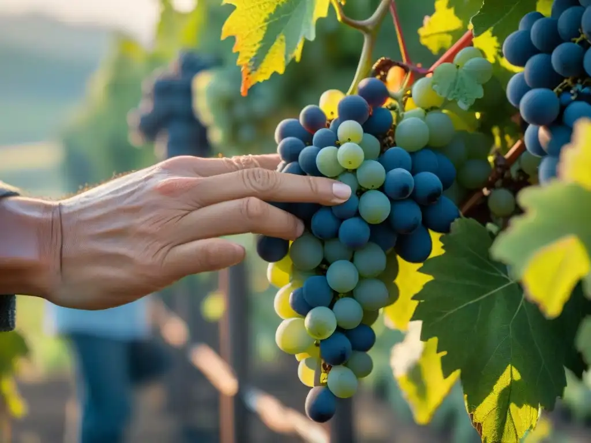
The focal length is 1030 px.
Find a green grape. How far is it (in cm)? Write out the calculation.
Location: (293, 336)
Edge pixels: (279, 324), (306, 348)
Apparent span = sqrt((306 - 279)^2 + (348 - 324)^2) = 36 px
Real span ≈ 2.0 cm
Distance = focal length * real span / apparent span = 1030 * 2.0 / 36 = 57.2 cm
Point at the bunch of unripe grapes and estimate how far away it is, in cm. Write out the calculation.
Location: (357, 225)
Edge pixels: (310, 417), (460, 53)
Apparent span = sqrt((460 - 310)^2 + (417 - 53)^2) = 394 px
Real span ≈ 21.5 cm
Distance = focal length * real span / apparent span = 1030 * 21.5 / 394 = 56.2 cm
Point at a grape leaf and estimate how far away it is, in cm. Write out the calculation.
Location: (421, 374)
Edge pixels: (409, 323), (430, 420)
Apparent span = sqrt((430 - 409)^2 + (420 - 323)^2) = 99 px
Real span ≈ 6.2 cm
Distance = focal length * real span / apparent span = 1030 * 6.2 / 99 = 64.5 cm
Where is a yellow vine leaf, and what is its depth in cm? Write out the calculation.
Location: (410, 288)
Edge pixels: (393, 325), (434, 232)
Apparent span = sqrt((434 - 393)^2 + (325 - 232)^2) = 102 px
Real span ≈ 6.2 cm
Distance = focal length * real span / apparent span = 1030 * 6.2 / 102 = 62.6 cm
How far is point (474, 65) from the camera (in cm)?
55.2
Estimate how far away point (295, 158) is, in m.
0.582
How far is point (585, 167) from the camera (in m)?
0.409
